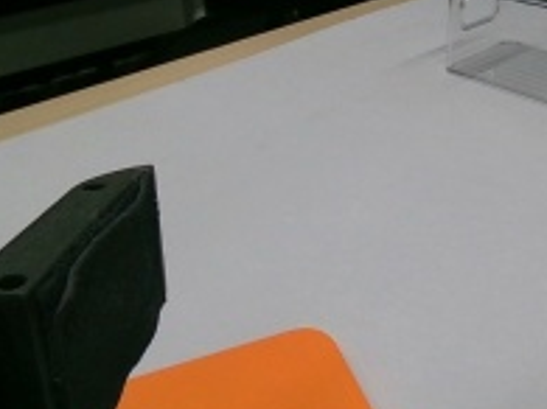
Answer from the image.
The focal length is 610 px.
Prompt: Is pixel x=225, y=365 in excess of 10 centimeters from the lens? Return JSON.
Response: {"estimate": true}

Prompt: What's the depth to pixel x=113, y=68? [cm] Return JSON.
Response: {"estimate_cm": 196.0}

Prompt: 70 centimeters — is pixel x=206, y=138 closer than that to the camera? Return JSON.
Response: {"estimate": true}

Prompt: Give me the depth of pixel x=130, y=49. [cm] Return JSON.
Response: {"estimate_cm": 196.5}

Prompt: Find the real distance, not the image one, between pixel x=136, y=124 and pixel x=113, y=68. [cm] Return JSON.
Response: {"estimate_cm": 159.0}

Prompt: the depth at pixel x=155, y=161? [cm] Return JSON.
Response: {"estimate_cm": 41.3}

